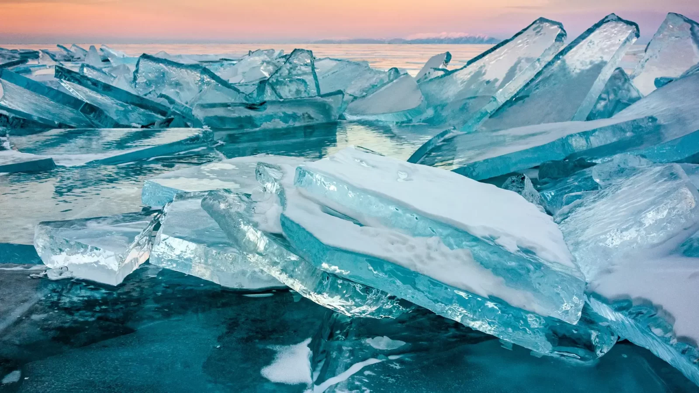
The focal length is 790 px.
**Let me know the depth of the snow-dusted ice block seen at [453, 229]. (in cm) No need to be exact. Don't use digits.**
two hundred ninety-seven centimetres

